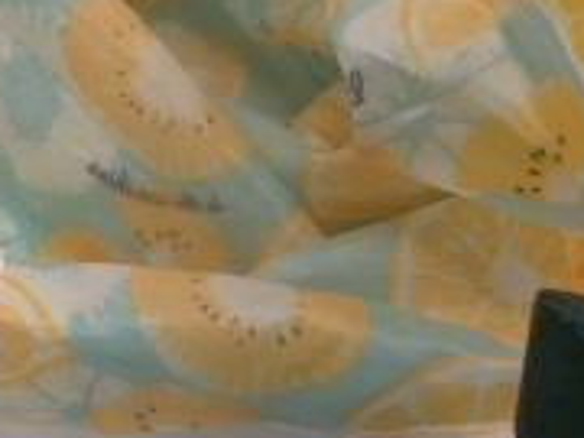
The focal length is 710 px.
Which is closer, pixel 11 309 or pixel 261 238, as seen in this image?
pixel 11 309

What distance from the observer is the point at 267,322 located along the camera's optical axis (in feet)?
0.432

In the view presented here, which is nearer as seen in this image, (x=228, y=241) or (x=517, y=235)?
(x=517, y=235)

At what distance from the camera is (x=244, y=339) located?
13.1 centimetres

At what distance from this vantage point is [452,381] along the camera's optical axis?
0.130 metres

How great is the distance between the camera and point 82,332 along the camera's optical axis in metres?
0.125

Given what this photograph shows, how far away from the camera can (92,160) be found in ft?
0.539

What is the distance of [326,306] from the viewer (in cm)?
13.4

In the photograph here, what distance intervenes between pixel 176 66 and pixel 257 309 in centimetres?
6.3

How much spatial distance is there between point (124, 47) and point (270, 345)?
75 millimetres

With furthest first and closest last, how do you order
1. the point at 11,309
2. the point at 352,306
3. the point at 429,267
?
1. the point at 429,267
2. the point at 352,306
3. the point at 11,309

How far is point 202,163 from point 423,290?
0.058m

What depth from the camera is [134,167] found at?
0.166 m

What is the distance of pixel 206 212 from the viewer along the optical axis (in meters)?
0.170

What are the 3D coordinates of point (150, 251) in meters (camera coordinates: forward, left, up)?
(0.171, 0.035, -0.008)

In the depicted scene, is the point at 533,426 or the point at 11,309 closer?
the point at 533,426

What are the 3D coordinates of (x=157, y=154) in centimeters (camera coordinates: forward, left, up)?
(16.5, 3.2, 1.5)

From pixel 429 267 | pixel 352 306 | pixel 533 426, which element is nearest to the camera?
pixel 533 426

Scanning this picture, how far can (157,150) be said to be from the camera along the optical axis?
16.5cm

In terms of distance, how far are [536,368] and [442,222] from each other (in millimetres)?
71

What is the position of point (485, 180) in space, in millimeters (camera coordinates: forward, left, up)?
(144, -36, 7)
